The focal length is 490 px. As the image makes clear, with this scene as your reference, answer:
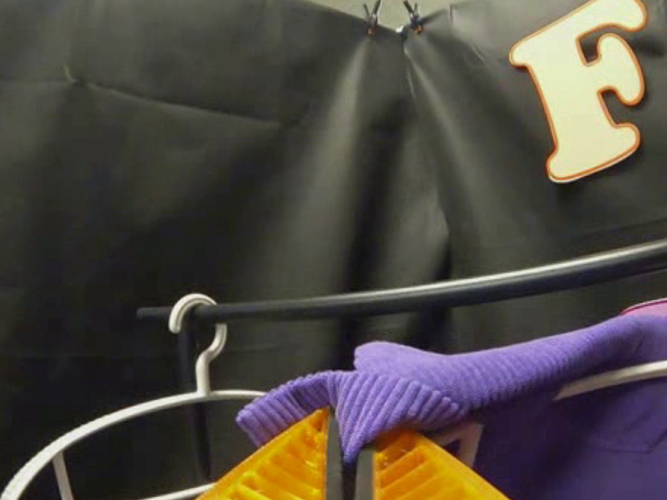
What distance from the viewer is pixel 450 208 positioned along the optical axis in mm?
853

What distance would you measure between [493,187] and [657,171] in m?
0.29

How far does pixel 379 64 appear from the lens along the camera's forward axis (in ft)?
2.92

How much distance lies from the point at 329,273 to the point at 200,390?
0.39 metres

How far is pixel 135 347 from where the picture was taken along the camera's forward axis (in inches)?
21.19

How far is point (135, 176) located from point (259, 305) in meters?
0.34

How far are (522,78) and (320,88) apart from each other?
14.18 inches

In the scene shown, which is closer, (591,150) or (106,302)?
(106,302)

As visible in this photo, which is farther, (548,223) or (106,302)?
(548,223)

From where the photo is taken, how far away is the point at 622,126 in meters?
0.61

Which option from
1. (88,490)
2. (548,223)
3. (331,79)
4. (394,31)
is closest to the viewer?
(88,490)

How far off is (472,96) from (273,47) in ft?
1.25

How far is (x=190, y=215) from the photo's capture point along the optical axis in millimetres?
606

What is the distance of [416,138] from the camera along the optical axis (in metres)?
0.90

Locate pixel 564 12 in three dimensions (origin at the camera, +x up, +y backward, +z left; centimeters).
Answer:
(46.1, -68.5, -41.1)

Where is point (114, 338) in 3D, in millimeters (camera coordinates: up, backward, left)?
(-126, -525, 256)

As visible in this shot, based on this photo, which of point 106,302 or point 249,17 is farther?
point 249,17

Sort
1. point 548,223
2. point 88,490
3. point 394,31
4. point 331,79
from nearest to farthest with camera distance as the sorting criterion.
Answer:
point 88,490, point 548,223, point 331,79, point 394,31

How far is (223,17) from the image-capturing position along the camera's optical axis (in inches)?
26.99

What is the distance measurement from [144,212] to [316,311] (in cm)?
35.7

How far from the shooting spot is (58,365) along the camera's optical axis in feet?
1.57

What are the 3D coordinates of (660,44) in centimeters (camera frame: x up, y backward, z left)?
(33.8, -55.6, -50.7)

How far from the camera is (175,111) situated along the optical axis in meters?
0.61
